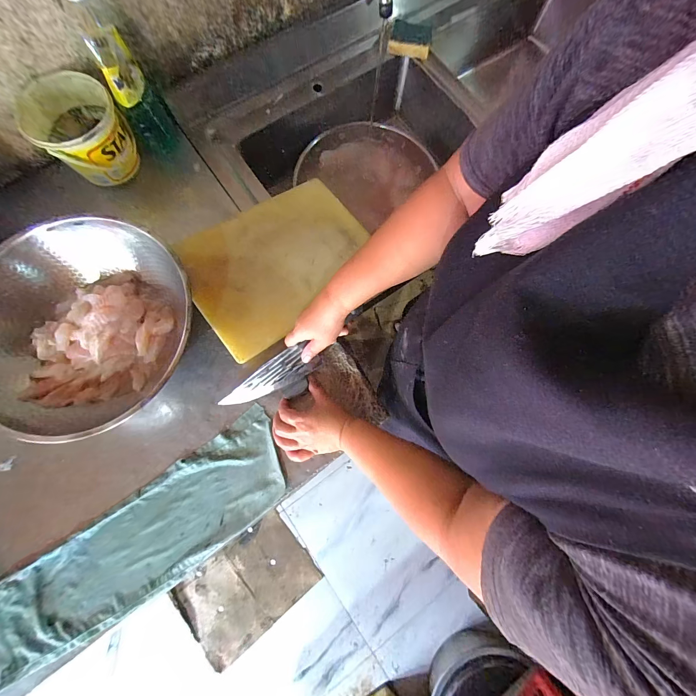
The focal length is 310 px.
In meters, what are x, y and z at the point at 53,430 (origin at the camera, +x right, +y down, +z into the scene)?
(-0.430, 0.121, 0.452)

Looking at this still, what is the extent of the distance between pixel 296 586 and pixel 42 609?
923 millimetres

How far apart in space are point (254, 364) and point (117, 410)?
229 millimetres

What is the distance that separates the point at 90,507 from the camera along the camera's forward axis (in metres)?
0.509

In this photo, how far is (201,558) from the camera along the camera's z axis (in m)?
0.491

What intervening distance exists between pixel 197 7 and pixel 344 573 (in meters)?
1.680

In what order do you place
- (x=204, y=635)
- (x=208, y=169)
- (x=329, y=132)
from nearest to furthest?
(x=208, y=169) < (x=329, y=132) < (x=204, y=635)

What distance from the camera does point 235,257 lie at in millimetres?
565

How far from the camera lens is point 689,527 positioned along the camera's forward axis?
0.401 feet

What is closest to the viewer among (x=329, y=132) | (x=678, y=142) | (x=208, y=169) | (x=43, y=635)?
(x=678, y=142)

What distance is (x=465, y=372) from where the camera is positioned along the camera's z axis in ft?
0.633

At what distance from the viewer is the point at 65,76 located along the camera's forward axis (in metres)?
0.548

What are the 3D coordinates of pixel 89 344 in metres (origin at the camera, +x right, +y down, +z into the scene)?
(-0.413, -0.005, 0.494)

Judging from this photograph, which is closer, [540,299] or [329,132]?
[540,299]

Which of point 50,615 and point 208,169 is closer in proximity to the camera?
point 50,615

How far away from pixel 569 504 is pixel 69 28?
0.902m

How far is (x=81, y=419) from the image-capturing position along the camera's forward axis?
0.487m

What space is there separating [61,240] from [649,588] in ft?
2.529

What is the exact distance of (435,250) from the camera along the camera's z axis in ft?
1.288

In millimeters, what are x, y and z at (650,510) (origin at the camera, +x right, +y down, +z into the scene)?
(130, 70, 133)

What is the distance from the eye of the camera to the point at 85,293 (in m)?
0.534

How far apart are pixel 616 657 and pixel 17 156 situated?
1030 millimetres

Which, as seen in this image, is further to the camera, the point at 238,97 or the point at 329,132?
the point at 329,132
